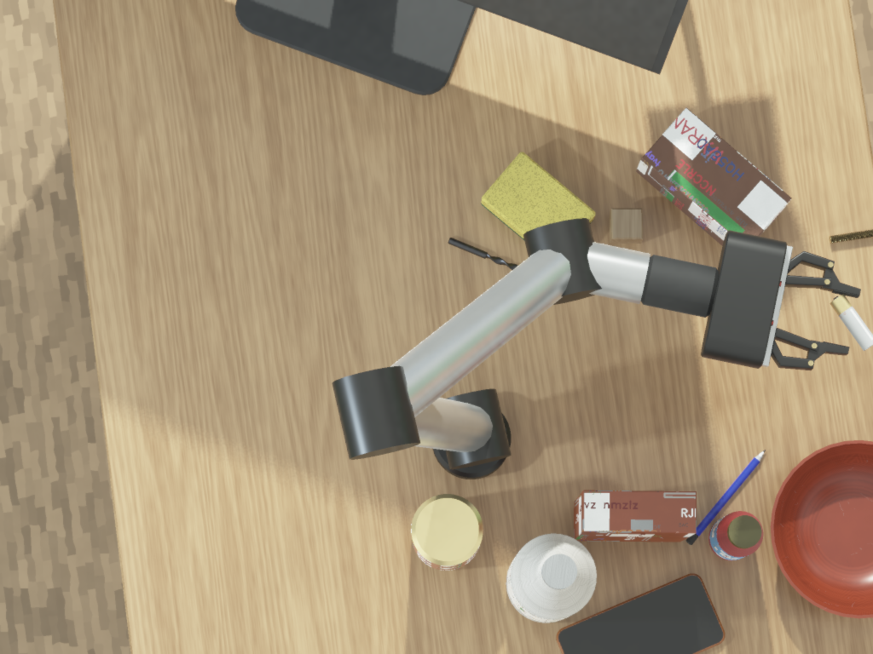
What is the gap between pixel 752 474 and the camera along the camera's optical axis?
113.42 inches

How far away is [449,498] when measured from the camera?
2.755 metres

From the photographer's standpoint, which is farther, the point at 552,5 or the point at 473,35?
the point at 473,35

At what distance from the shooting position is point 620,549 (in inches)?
113.08

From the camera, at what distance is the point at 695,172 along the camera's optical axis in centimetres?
283.8

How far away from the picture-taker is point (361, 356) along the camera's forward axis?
289.3cm

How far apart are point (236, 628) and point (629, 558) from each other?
14.95 inches

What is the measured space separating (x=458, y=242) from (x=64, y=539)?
1077 mm

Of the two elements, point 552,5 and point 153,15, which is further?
point 153,15

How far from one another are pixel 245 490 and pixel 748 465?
481 millimetres

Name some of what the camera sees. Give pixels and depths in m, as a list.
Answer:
- bottle (551, 578): 2.569 m
- phone (650, 623): 2.856 m

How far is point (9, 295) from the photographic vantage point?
3.829 meters

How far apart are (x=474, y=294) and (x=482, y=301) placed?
0.428m

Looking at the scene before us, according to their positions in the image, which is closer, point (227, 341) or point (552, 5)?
point (552, 5)

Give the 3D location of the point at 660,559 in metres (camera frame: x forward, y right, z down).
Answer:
(2.871, 0.213, 0.221)

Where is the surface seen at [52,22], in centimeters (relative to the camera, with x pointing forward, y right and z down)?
(387.1, -49.3, -39.2)

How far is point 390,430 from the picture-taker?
7.698ft

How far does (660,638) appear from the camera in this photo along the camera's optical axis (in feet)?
9.364
